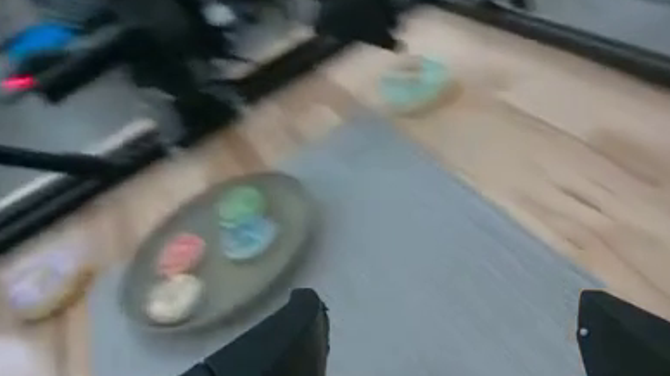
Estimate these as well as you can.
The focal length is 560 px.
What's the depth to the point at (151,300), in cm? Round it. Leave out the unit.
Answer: 52
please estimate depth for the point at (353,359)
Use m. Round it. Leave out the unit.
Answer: 0.40
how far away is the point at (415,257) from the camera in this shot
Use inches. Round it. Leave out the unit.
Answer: 18
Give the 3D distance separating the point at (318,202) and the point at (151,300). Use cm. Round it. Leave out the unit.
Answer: 18
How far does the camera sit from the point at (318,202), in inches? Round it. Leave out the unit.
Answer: 22
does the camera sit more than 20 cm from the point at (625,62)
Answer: yes
